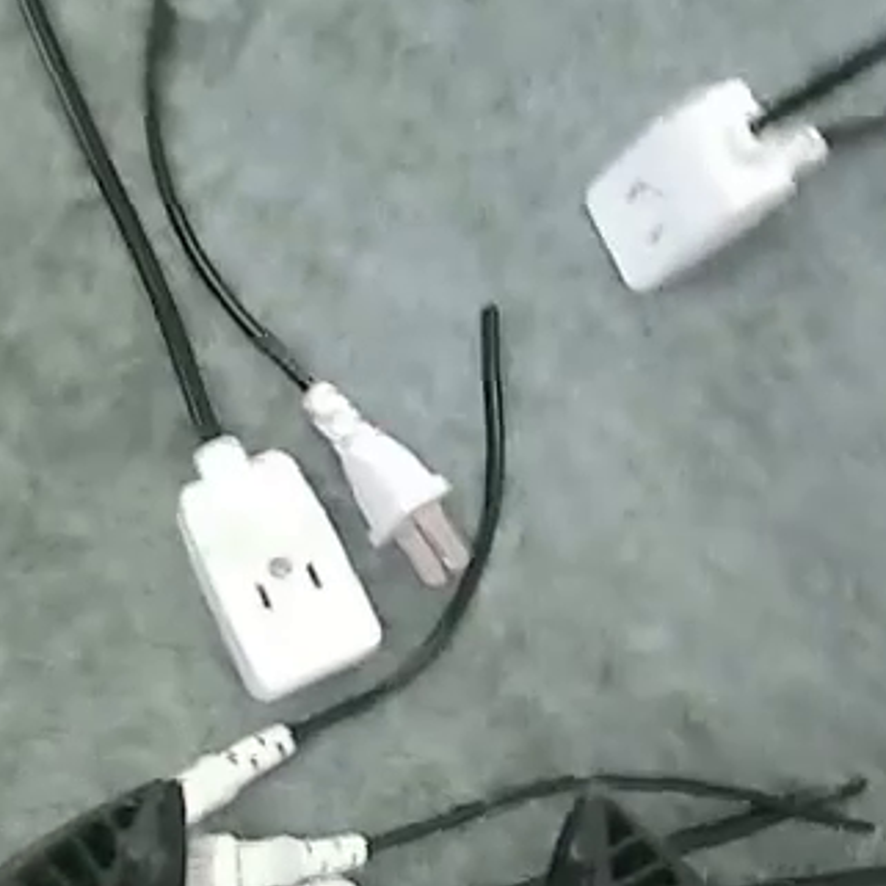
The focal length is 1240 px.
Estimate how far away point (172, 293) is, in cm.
29.4
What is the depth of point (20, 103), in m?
0.29
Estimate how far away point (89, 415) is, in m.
0.29
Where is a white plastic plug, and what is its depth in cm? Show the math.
Position in the image: (702, 175)
Endpoints: (657, 119), (742, 235)
Size in the image = √((742 - 657)² + (235 - 119)²) = 144 px
True size ≈ 3.2 cm
Depth = focal length × true size / size in the image = 1240 × 3.2 / 144 = 27.6 cm
